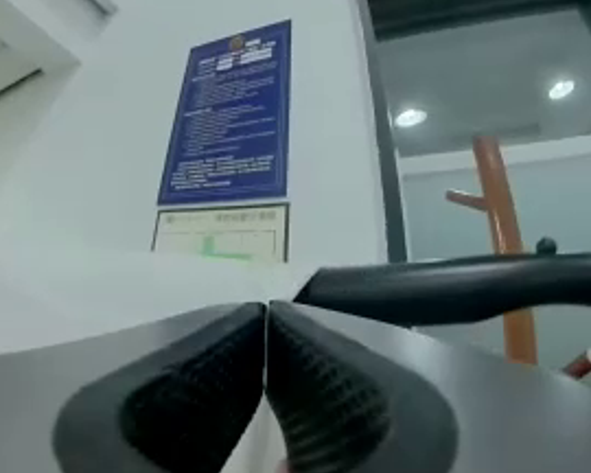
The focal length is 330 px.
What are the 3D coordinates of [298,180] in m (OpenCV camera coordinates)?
(0.007, -0.097, 0.582)

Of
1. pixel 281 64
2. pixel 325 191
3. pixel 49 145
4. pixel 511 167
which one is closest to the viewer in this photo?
pixel 325 191

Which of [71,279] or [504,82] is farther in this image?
[504,82]

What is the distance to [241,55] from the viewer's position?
0.69 meters

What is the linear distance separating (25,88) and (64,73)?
35.5 cm

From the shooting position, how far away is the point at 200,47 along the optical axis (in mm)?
759

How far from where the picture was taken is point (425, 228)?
0.86m

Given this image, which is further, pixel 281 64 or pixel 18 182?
pixel 18 182

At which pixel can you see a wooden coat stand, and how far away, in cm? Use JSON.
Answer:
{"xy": [500, 235], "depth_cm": 35.9}

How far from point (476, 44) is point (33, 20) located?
5.203ft

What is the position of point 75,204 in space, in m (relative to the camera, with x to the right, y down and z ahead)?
(-0.592, -0.058, 0.789)

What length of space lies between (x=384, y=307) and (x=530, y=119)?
1.03 metres

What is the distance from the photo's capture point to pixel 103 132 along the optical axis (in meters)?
0.82

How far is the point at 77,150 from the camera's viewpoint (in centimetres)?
84.7

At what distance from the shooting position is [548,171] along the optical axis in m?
0.77

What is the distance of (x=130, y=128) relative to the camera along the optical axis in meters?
0.78

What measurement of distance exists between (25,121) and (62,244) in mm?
741

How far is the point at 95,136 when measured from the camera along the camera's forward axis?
832mm
